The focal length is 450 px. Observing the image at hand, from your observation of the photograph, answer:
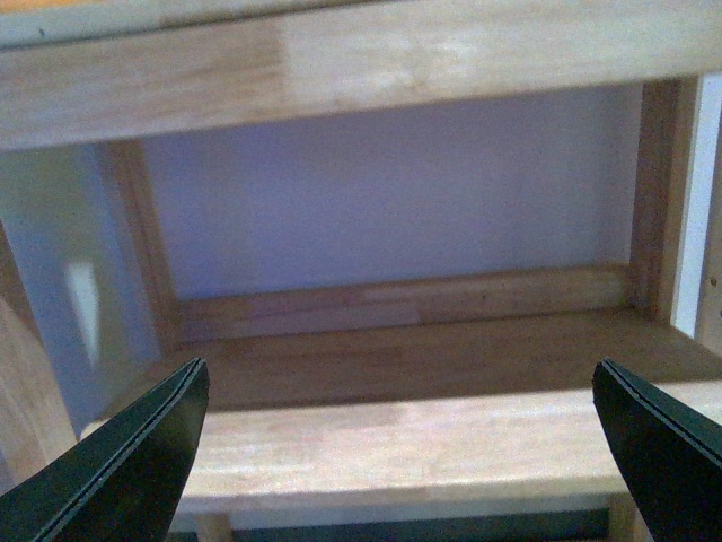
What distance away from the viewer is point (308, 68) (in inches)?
9.31

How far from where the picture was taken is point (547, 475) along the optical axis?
0.323 meters

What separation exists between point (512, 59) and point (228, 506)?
357 millimetres

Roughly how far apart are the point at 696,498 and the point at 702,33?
0.248 m

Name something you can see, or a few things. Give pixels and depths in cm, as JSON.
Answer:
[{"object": "bare shelf board", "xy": [395, 446], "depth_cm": 37.2}]

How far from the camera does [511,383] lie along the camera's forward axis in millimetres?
444

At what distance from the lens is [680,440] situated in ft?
0.246

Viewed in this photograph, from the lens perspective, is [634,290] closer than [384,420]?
No

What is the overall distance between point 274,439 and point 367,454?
0.088m

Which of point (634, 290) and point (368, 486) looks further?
point (634, 290)

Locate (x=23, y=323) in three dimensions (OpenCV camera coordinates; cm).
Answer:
(-26.0, 3.7, 34.2)

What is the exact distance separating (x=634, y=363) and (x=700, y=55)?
1.050ft

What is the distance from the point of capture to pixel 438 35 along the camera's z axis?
0.752 ft

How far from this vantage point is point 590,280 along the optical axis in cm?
57.0

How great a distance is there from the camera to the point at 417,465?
34.7 cm

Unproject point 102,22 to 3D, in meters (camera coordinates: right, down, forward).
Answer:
(-0.136, -0.134, 0.234)

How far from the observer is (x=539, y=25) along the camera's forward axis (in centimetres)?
22.6

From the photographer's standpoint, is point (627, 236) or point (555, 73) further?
point (627, 236)
